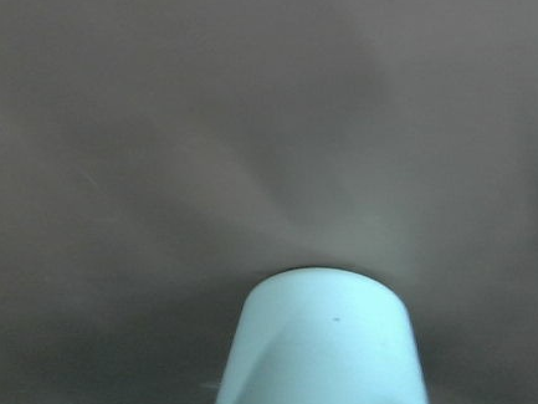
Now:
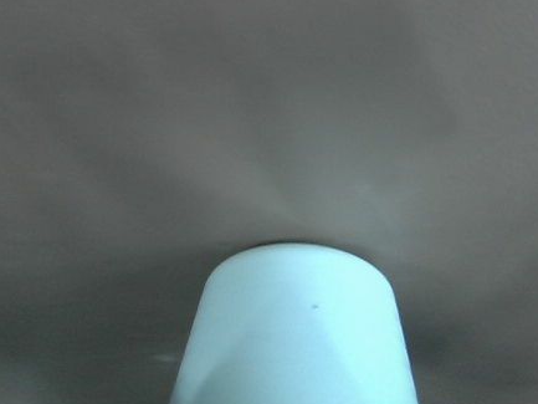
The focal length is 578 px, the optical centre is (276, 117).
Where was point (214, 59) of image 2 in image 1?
[240, 122]
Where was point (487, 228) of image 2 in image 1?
[471, 247]
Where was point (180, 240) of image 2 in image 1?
[219, 270]
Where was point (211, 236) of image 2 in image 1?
[245, 266]
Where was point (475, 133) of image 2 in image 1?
[446, 169]
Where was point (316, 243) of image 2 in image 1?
[331, 267]
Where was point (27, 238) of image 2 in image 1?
[93, 274]
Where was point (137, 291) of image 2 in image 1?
[184, 319]
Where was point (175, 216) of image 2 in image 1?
[214, 250]
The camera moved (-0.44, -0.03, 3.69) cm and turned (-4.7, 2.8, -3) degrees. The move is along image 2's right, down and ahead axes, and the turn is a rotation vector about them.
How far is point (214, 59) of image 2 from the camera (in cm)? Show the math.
Same point in image 1: (240, 122)
Lens distortion: small
With the camera's turn undone = (240, 122) rotated by (4.7, -2.8, 3) degrees = (212, 72)
Shift in y = 72 - 59 = 13 px
Pixels from centre = 72 - 117 = -45 px
Depth = (focal length * move down - pixels from centre * move ahead) / shift = (578 * (-0.03) - (-45) * 3.69) / 13 = (-17.34 - (-166.05)) / 13 = 148.71 / 13 = 11.4 cm
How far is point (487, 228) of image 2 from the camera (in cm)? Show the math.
Same point in image 1: (471, 247)
Lens distortion: small
With the camera's turn undone = (471, 247) rotated by (4.7, -2.8, 3) degrees = (432, 205)
Shift in x = 432 - 487 = -55 px
Pixels from centre = 432 - 276 = 156 px
Depth = (focal length * move right - pixels from centre * move ahead) / shift = (578 * (-0.44) - 156 * 3.69) / (-55) = (-254.32 - 575.64) / (-55) = -829.96 / (-55) = 15.1 cm
